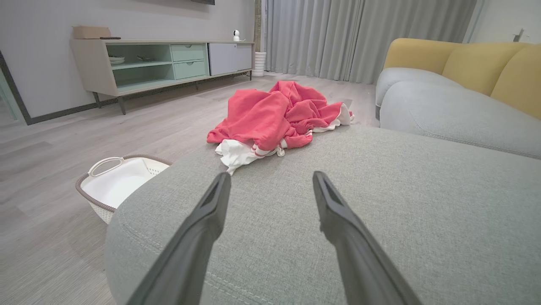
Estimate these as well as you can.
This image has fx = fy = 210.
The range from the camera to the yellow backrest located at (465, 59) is 1.7 m.
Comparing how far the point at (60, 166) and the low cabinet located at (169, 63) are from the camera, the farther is the low cabinet located at (169, 63).
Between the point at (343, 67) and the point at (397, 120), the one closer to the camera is the point at (397, 120).
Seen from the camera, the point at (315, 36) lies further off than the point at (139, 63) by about 1.8 m.
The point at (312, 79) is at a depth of 3.4 m.
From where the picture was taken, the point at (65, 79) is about 1.4 m away.
